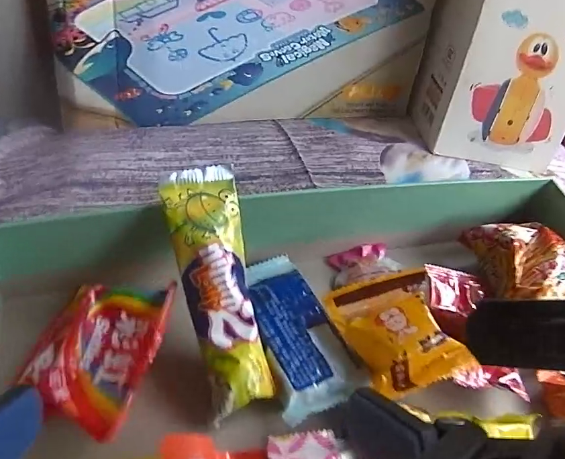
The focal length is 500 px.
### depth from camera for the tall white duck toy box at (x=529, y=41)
352 millimetres.

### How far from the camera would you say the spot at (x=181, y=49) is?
351 millimetres.

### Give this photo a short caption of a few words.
Colourful wrapped treats in a shallow tray

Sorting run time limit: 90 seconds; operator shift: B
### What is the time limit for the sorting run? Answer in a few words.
90 seconds

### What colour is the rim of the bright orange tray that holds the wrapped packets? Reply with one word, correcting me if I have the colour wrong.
Green

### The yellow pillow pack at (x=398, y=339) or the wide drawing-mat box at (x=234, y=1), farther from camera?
The wide drawing-mat box.

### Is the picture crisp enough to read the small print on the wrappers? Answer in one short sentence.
No, the image is soft and the small print is too blurry to read.

